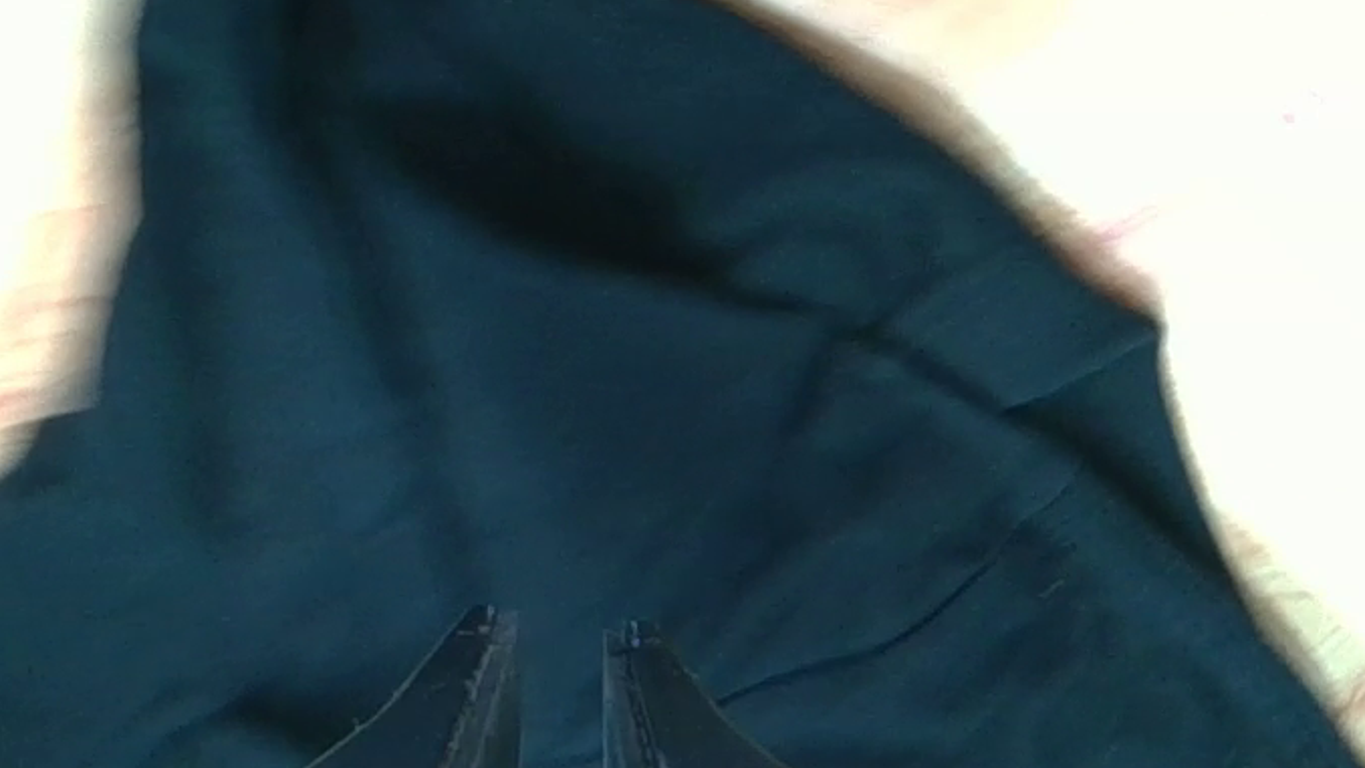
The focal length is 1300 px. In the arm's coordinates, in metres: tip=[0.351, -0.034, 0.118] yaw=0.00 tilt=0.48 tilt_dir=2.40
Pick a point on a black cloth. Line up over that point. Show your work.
Black cloth: pixel (599, 345)
Spot straight below the gripper: (770, 279)
Offset right in the picture ≈ -0.033 m
Offset up in the picture ≈ -0.019 m
Picture right, in the arm's axes = (cos(yaw), sin(yaw)) = (cos(0.00), sin(0.00)) = (1.000, 0.000)
Picture up, in the arm's axes = (-sin(yaw), cos(yaw)) = (0.000, 1.000)
Move = offset right · picture right + offset up · picture up = -0.033 · (1.000, 0.000) + (-0.019) · (0.000, 1.000) = (-0.033, -0.019) m
Goal = tip + move = (0.351, -0.034) + (-0.033, -0.019) = (0.318, -0.053) m
Distance to move = √((-0.033)² + (-0.019)²) = 0.038 m
Already lined up (within 0.02 m)? 0.038 ≥ 0.02, so no
